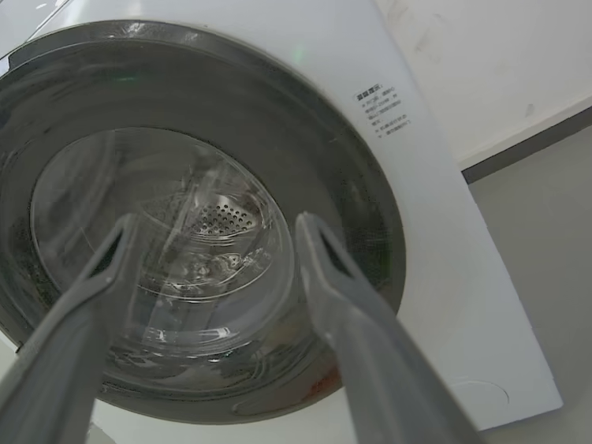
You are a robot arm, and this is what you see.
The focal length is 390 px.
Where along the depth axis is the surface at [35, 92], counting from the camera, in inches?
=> 12.3 inches from the camera.
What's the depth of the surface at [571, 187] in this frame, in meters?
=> That's 0.907 meters.
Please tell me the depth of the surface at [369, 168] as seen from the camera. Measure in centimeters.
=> Approximately 33.7 centimeters.
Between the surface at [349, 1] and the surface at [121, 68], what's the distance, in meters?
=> About 0.196 meters, straight-line.
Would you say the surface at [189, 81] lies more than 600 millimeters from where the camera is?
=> no
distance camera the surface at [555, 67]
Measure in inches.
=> About 38.5 inches.
